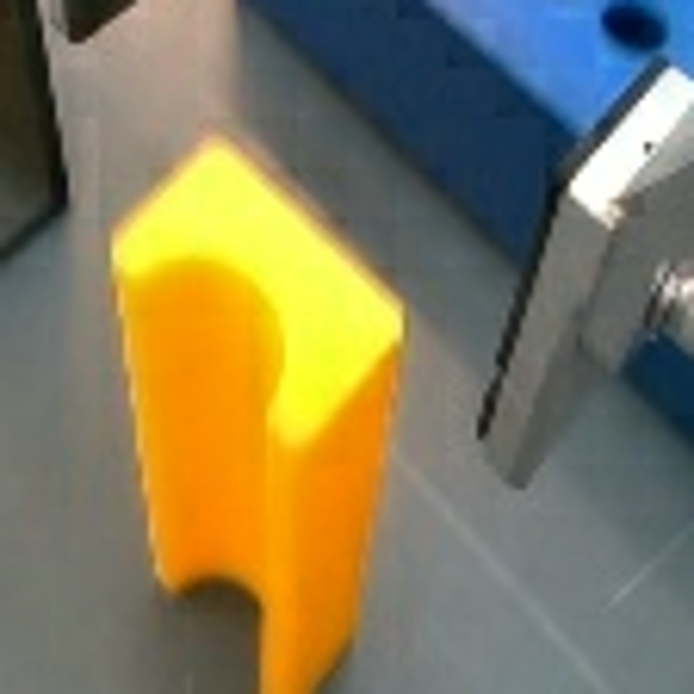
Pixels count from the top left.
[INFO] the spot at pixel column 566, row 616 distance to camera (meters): 0.259
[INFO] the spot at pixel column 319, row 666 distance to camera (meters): 0.233
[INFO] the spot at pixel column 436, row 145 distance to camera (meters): 0.313
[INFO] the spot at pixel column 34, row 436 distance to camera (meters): 0.268
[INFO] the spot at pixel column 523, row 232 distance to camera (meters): 0.301
